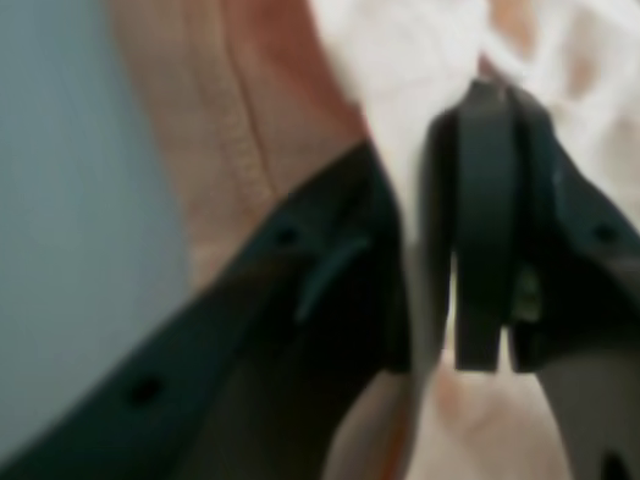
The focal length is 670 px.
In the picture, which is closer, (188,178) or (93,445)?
(93,445)

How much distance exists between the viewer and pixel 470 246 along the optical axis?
0.303ft

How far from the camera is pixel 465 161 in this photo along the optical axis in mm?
93

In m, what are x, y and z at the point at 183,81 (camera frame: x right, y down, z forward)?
(-0.024, -0.029, 0.125)

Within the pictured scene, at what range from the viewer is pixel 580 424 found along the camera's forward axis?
8.6 cm

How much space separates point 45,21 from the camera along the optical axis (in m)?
0.12

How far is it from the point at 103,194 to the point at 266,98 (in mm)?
38

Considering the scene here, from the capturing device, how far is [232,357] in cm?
7.0

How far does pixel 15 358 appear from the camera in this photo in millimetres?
148

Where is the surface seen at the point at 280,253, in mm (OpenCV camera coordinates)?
(-4, 1, 86)

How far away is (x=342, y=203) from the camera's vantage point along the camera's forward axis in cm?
9.5

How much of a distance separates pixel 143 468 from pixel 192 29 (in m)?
0.08

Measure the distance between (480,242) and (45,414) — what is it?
4.02 inches

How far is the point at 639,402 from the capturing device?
6.7 cm

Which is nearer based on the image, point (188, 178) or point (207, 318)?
point (207, 318)

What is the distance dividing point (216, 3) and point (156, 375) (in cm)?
7.4

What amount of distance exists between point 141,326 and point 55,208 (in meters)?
0.03

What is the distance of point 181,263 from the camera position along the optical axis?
0.468ft

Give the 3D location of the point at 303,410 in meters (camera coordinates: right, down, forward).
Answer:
(-0.001, 0.021, 0.086)
